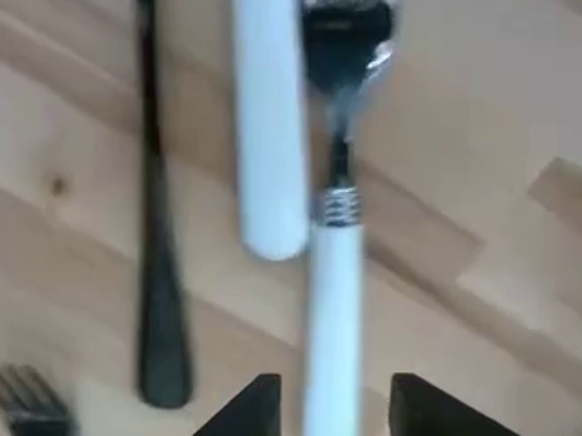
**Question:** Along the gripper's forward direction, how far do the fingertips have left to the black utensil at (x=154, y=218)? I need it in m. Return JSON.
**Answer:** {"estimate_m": 0.068}

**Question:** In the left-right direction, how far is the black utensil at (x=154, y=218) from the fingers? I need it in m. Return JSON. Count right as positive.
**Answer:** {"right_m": -0.050}

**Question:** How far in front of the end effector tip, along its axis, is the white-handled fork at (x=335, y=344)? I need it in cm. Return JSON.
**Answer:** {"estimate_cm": 6.5}

